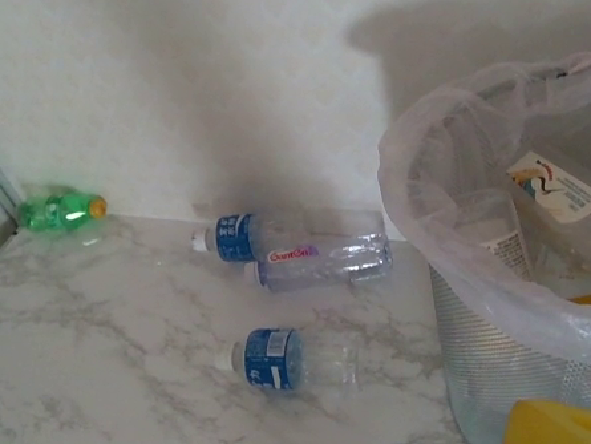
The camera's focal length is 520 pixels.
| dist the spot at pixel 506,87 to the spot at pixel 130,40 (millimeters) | 418 |
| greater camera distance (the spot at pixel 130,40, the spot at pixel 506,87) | spot at pixel 130,40 |
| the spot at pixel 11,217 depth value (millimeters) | 962 |
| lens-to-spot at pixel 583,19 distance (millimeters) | 452 |
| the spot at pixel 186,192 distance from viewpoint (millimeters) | 779 |
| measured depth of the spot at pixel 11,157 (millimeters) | 867 |
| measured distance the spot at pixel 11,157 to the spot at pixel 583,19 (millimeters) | 843 |
